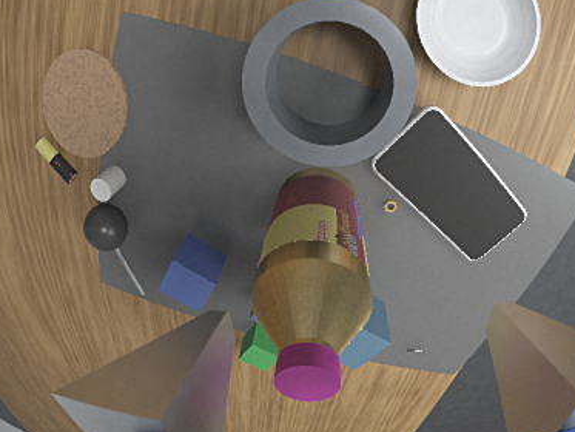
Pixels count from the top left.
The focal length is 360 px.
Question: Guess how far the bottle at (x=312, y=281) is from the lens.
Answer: approximately 17.2 centimetres

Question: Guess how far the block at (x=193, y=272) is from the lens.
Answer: approximately 29.1 centimetres

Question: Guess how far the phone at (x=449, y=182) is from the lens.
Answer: approximately 26.3 centimetres

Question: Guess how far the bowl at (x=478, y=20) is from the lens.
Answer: approximately 20.3 centimetres

